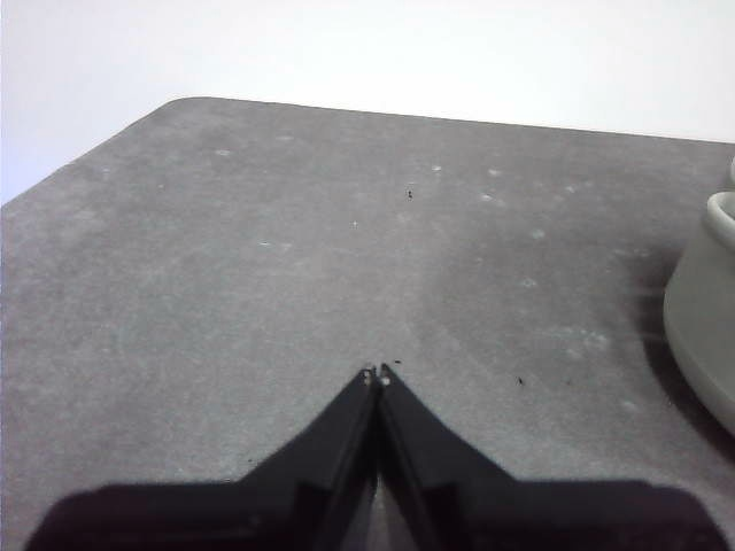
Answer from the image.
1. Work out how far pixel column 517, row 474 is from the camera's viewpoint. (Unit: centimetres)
Roughly 25.0 centimetres.
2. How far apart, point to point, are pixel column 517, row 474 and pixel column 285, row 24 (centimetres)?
Just about 64.4 centimetres.
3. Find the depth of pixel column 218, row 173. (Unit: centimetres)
Pixel column 218, row 173 sits about 52.8 centimetres away.
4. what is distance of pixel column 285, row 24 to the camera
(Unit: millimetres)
Maybe 694 millimetres.
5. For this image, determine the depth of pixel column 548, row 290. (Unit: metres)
Maybe 0.385 metres.
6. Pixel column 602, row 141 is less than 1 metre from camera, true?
Yes.
